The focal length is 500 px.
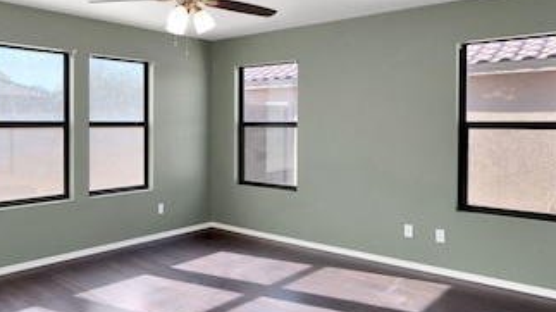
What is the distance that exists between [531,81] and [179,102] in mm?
3612

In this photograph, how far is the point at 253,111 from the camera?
6402mm

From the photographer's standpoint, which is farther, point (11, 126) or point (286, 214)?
point (286, 214)

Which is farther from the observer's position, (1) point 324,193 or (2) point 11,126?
(1) point 324,193

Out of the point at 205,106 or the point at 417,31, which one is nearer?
the point at 417,31

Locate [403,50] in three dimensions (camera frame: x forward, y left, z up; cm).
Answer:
(519, -119, 105)

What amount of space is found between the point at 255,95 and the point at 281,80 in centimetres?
44

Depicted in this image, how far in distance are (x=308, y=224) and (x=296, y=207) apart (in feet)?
0.76

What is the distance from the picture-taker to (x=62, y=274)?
14.6 feet

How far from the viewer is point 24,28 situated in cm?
432

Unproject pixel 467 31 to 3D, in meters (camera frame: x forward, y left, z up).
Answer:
(4.85, -1.65, 1.13)

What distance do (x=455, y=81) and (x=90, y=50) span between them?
3.56 metres

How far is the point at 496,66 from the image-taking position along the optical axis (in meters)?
4.85

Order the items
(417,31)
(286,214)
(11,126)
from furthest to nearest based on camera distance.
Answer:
(286,214), (417,31), (11,126)

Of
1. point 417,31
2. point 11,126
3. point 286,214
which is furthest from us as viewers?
point 286,214

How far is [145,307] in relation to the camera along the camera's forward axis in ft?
12.6

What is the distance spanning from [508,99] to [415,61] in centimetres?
84

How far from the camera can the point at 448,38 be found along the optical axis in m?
4.95

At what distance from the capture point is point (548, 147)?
468 cm

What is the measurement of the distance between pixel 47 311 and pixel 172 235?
100 inches

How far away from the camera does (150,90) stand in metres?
5.77

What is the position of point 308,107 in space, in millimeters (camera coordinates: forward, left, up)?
(5834, -315, 558)

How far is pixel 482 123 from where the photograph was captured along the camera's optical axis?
4923 mm
